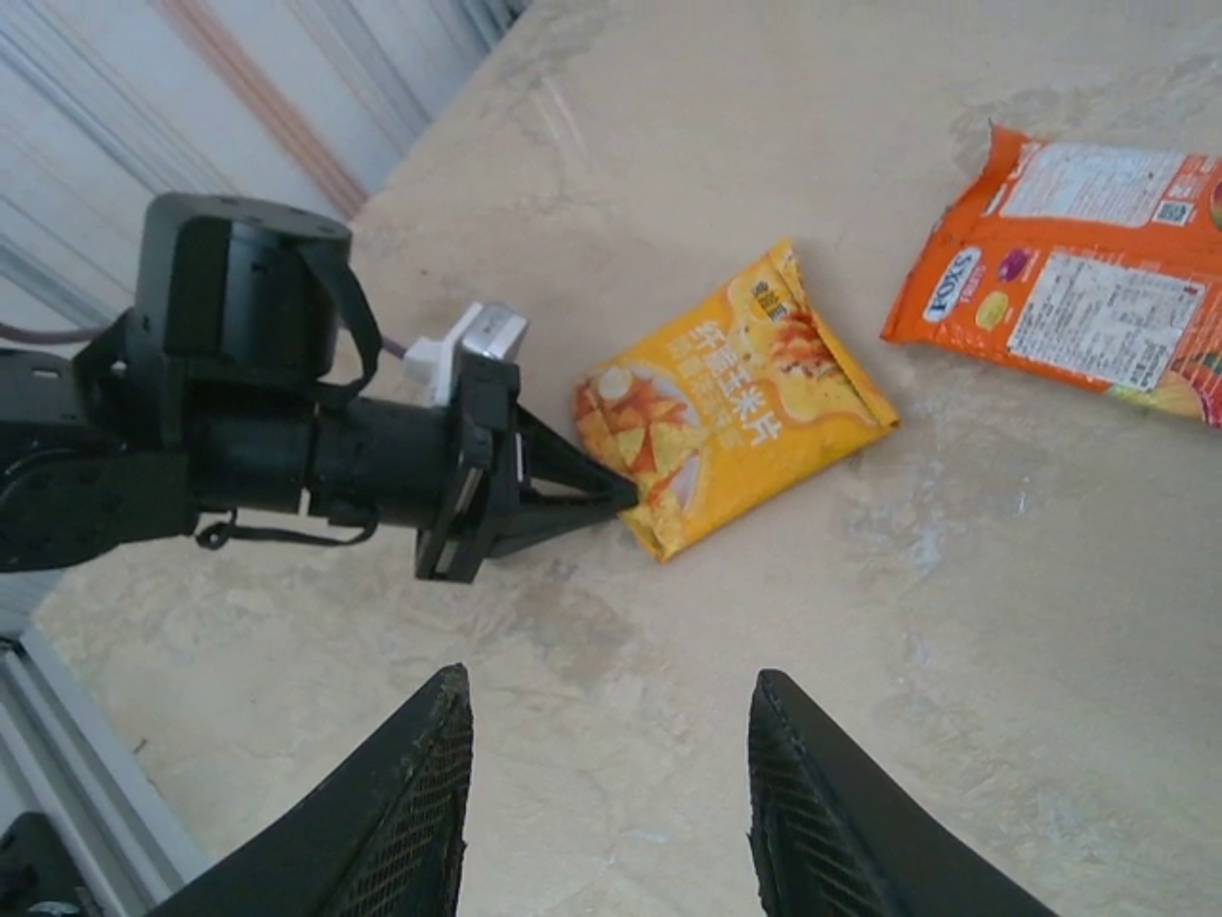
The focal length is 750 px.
<question>If this shot were displayed mirrored, like a selfie preview, is the yellow-orange packet located at (736,402) on the right or left of the orange-red packet located at (1079,287)?
(a) right (b) left</question>
<answer>a</answer>
<question>To shift a digital zoom from framing the orange-red packet located at (1079,287) to framing the yellow-orange packet located at (736,402), which horizontal direction must the view pan in the image, left or right?
(a) right (b) left</question>
<answer>b</answer>
